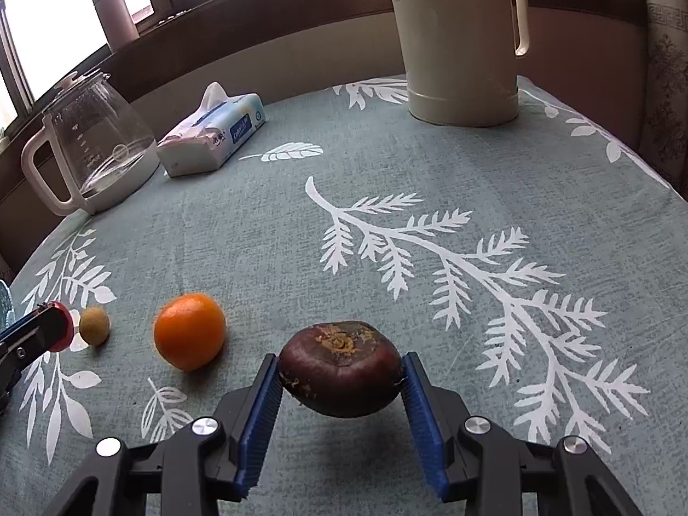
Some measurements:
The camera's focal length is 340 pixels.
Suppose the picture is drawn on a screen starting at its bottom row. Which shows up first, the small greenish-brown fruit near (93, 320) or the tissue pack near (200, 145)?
the small greenish-brown fruit

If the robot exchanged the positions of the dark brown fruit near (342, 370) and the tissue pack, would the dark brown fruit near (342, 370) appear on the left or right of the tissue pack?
left

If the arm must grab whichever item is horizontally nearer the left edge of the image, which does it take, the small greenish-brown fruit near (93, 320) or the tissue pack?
the small greenish-brown fruit

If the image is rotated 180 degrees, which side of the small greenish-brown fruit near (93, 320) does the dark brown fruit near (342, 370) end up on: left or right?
left

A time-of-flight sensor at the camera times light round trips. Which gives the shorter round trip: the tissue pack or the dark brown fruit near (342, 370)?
the dark brown fruit

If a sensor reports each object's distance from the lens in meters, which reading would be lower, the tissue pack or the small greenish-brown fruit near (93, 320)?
the small greenish-brown fruit

